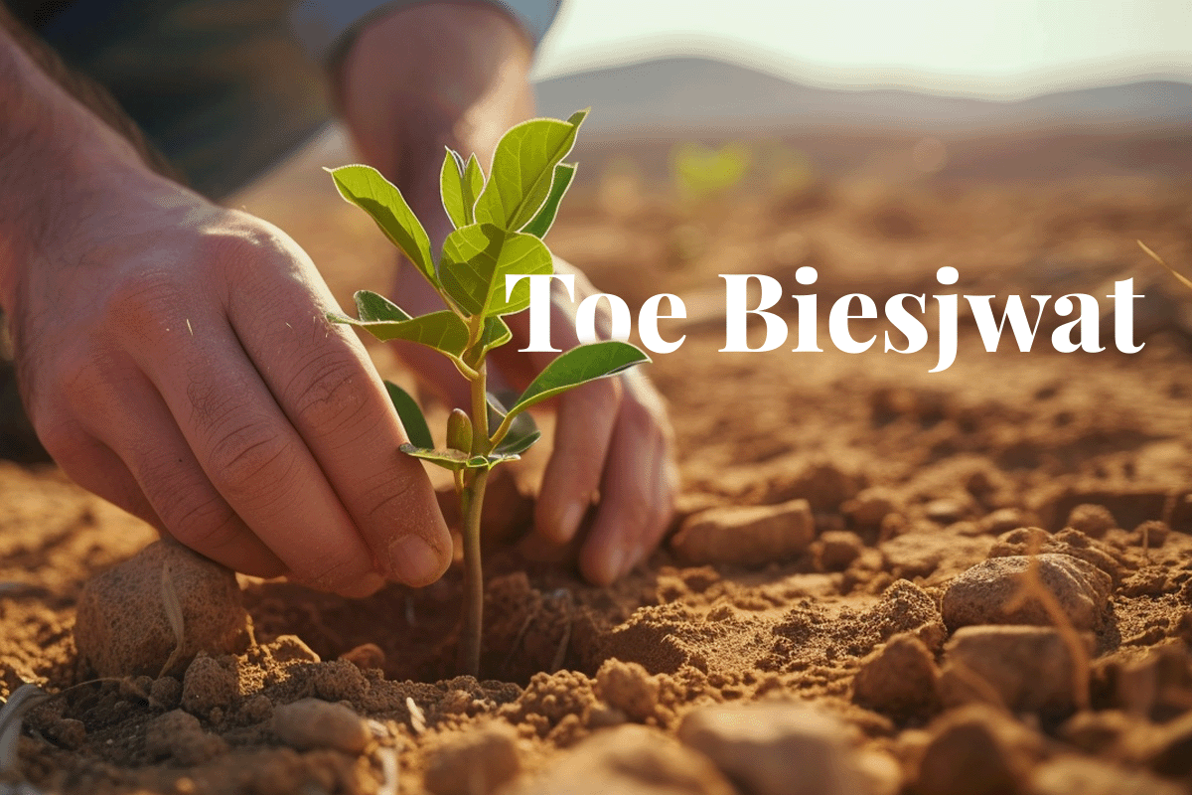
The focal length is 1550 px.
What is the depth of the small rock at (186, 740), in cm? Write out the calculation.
Edge pixels: (146, 731), (227, 746)
Real span ≈ 2.0 cm
Apparent span = √((227 - 146)² + (746 - 731)²) = 82 px
Depth = focal length · real span / apparent span = 1550 · 2.0 / 82 = 37.8 cm
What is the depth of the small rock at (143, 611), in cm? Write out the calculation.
Edge pixels: (75, 620), (249, 620)
Real span ≈ 4.7 cm
Apparent span = 249 - 75 = 174 px
Depth = focal length · real span / apparent span = 1550 · 4.7 / 174 = 41.9 cm
